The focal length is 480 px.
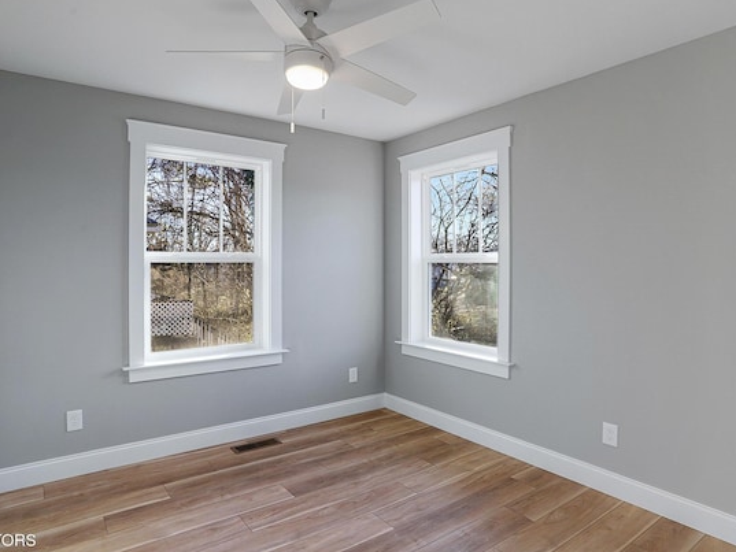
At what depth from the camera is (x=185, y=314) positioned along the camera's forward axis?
135 inches

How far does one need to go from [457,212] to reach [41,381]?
3124 mm

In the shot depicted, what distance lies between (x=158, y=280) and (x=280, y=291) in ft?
2.98

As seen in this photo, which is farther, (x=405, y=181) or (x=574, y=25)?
(x=405, y=181)

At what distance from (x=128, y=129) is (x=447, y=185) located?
242 cm

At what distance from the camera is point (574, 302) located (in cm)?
298

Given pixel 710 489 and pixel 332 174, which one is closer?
pixel 710 489

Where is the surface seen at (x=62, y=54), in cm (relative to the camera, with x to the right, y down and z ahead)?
(-164, -119, 249)

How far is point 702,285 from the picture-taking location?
7.97 ft

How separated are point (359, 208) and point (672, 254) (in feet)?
7.92

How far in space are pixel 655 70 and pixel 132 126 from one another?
3.10 metres

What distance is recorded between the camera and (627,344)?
8.92ft

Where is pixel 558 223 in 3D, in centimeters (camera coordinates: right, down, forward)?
(120, -33, 305)

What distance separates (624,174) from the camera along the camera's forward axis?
8.91 feet

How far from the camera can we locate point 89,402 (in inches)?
117

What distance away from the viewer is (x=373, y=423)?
394cm

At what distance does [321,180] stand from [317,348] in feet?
4.64

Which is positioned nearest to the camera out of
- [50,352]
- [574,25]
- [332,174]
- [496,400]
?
[574,25]

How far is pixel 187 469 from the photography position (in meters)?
3.04

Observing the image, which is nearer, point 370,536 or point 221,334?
point 370,536

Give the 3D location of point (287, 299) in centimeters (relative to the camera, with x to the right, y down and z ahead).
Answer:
(-66, 19, 382)

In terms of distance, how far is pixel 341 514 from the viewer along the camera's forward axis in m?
2.54

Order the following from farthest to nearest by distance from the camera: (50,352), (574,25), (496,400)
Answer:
(496,400)
(50,352)
(574,25)
